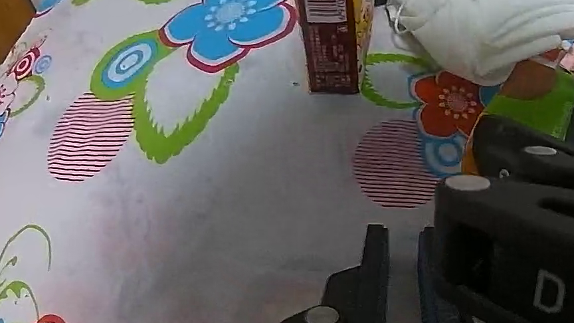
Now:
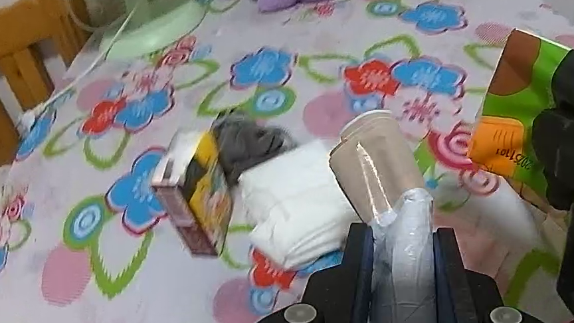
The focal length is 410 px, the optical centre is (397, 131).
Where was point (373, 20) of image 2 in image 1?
out of view
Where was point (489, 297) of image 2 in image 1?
on the gripper
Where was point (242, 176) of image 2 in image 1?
out of view
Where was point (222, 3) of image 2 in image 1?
out of view
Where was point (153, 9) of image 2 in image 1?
out of view
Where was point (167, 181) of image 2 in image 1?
out of view
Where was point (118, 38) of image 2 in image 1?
out of view
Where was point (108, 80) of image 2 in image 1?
out of view
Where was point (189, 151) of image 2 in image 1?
out of view
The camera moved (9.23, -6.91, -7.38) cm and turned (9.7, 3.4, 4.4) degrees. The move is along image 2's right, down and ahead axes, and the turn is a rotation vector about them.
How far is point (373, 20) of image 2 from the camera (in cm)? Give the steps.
Same point in image 1: out of view, so can't triangulate
Depth by eye: about 50.0 cm
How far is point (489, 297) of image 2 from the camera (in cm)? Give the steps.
Same point in image 1: it moves with the camera, so can't triangulate
Depth by eye: about 8.4 cm
